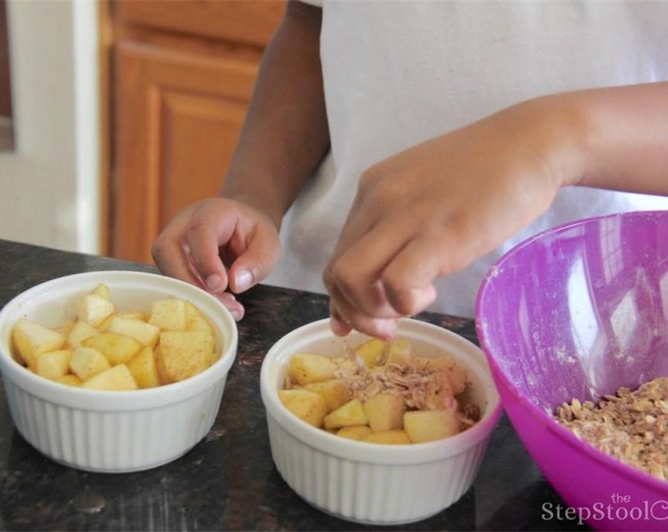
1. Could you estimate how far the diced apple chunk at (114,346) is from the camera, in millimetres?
The diced apple chunk at (114,346) sits about 584 millimetres away.
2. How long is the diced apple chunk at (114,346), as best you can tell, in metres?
0.026 metres.
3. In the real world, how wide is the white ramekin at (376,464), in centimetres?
roughly 9.4 centimetres
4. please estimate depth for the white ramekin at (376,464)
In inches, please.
The white ramekin at (376,464) sits about 21.6 inches away.
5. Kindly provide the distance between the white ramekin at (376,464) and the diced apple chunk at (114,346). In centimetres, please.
roughly 13.2 centimetres
